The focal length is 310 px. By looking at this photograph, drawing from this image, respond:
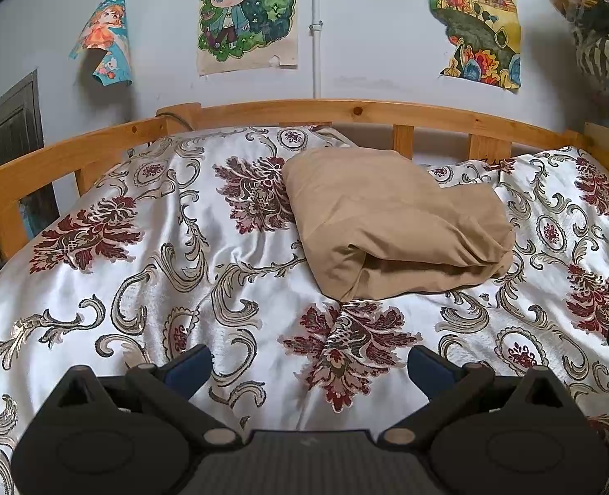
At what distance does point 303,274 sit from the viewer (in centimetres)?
36.1

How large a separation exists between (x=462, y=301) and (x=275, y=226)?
271 mm

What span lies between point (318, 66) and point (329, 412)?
28.06 inches

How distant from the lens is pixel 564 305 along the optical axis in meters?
0.279

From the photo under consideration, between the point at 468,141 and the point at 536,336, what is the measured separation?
529 millimetres

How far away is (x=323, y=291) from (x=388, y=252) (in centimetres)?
8.1

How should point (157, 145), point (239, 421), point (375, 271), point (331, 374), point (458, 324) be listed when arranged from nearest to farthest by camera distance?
point (239, 421)
point (331, 374)
point (458, 324)
point (375, 271)
point (157, 145)

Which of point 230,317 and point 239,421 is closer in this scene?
point 239,421

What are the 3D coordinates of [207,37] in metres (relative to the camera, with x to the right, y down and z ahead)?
(-0.248, -0.540, 0.619)

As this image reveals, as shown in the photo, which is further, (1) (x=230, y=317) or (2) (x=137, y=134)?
(2) (x=137, y=134)

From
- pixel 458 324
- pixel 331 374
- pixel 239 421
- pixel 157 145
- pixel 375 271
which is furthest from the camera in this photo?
pixel 157 145

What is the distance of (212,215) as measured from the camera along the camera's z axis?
402mm

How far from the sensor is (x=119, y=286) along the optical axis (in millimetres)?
246

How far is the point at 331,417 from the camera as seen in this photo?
0.190m

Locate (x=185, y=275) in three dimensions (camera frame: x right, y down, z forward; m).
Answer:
(-0.125, 0.028, 0.304)

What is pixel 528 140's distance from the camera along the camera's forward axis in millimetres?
571

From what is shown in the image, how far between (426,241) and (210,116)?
1.914 ft

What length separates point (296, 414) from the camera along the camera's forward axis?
195 mm

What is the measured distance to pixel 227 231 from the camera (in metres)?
0.398

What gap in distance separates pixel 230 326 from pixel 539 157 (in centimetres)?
70.9

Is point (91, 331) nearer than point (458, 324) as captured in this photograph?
Yes

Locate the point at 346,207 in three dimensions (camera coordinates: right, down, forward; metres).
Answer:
(0.045, -0.044, 0.330)

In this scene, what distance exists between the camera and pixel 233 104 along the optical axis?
651 mm
